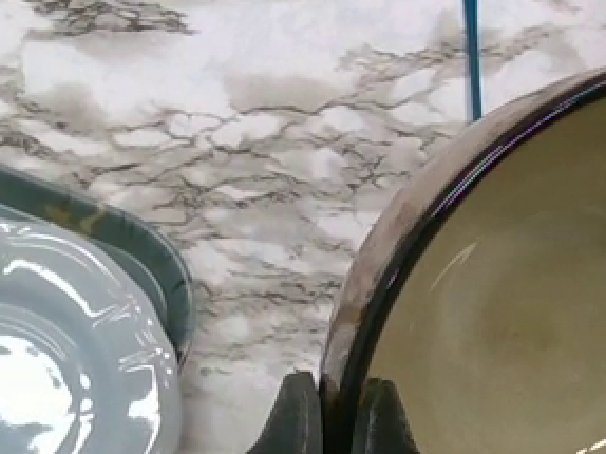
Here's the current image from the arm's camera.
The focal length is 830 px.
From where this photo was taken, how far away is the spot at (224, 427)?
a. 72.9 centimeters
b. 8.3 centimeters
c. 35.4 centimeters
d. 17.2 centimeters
c
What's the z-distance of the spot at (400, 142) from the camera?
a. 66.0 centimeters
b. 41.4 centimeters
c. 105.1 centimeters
b
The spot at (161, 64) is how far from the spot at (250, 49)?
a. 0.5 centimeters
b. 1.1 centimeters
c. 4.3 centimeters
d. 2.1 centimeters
c
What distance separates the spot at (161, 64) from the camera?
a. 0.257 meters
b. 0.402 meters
b
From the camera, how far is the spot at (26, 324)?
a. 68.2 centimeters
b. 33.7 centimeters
b
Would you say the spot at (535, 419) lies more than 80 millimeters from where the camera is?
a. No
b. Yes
b
